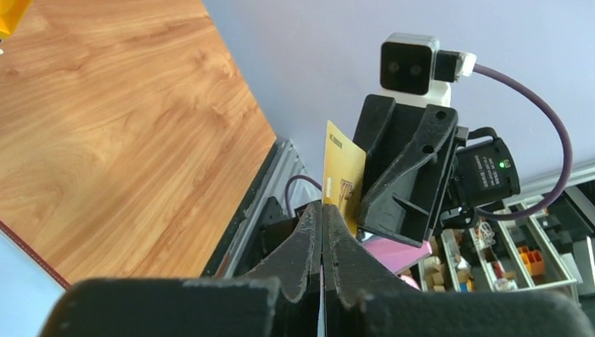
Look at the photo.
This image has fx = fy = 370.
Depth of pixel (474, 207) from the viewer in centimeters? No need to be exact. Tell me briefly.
Maybe 32 centimeters.
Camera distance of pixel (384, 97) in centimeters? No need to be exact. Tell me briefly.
Approximately 27 centimeters.
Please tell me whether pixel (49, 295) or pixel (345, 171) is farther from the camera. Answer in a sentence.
That would be pixel (49, 295).
